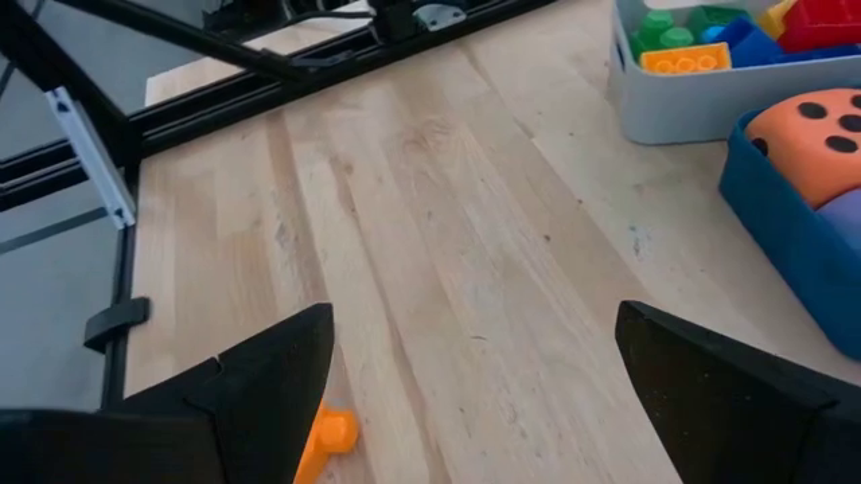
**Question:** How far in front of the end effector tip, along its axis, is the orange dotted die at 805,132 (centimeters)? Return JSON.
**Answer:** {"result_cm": 19.4}

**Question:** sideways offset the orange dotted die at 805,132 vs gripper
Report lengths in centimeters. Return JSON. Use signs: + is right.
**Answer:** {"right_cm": 23.4}

